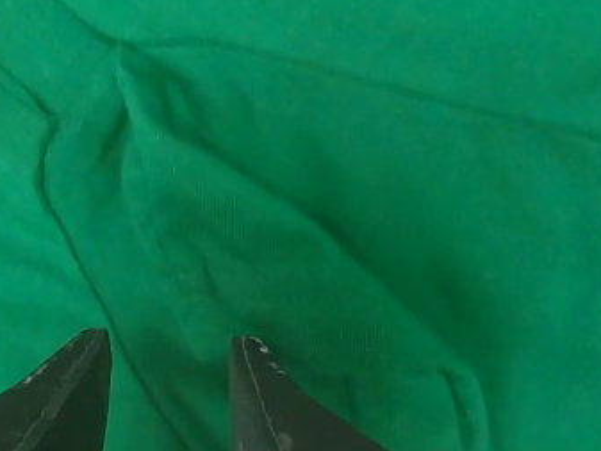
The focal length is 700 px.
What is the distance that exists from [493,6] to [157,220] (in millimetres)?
79

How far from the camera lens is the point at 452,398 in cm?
15.8

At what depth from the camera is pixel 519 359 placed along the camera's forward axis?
15.6 centimetres

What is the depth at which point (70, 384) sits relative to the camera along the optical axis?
10.6cm

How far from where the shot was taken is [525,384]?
0.517ft

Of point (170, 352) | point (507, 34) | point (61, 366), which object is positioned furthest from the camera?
point (170, 352)

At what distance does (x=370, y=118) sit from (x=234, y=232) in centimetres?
3.7

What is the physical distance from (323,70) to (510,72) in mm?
36

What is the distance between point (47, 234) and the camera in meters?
0.163

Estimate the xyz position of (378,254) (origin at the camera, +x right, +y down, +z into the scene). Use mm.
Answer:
(17, 6, 155)

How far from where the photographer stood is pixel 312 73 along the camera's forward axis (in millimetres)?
149

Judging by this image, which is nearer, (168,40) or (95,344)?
(95,344)

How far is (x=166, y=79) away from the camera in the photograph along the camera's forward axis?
0.153m

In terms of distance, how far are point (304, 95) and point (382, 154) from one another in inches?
0.80

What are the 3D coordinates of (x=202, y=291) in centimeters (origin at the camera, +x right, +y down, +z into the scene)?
(-2.2, 1.5, 15.6)

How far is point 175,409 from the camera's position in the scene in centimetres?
16.7

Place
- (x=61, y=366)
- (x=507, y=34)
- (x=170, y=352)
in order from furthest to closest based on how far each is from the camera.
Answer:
(x=170, y=352) > (x=507, y=34) > (x=61, y=366)

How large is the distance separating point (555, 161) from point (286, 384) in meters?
0.072

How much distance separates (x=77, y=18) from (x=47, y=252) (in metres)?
0.055

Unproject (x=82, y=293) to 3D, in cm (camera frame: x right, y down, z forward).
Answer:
(-5.3, 1.6, 16.5)

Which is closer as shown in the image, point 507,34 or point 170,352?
point 507,34

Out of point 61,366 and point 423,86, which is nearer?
point 61,366

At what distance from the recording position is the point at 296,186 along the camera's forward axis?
0.154 meters
